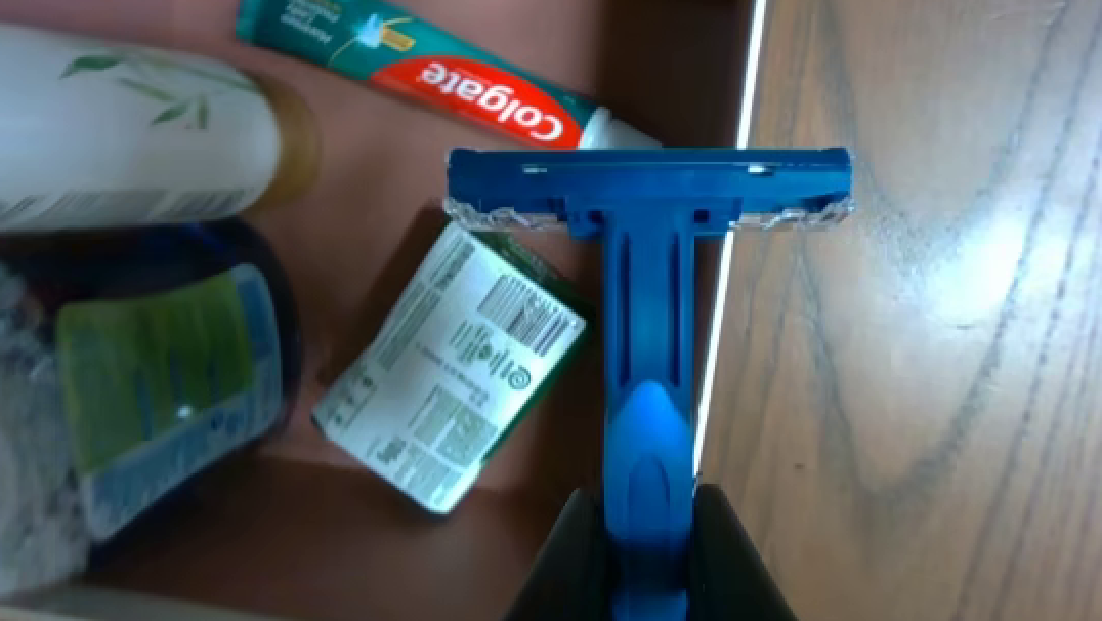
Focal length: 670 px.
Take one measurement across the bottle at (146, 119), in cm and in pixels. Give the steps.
Actual size ≈ 4.2 cm
Edges: (146, 48), (146, 222)
Size in pixels = 222 − 48 = 174 px
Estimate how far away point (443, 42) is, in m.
0.20
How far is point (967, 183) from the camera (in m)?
0.21
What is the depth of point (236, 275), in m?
0.21
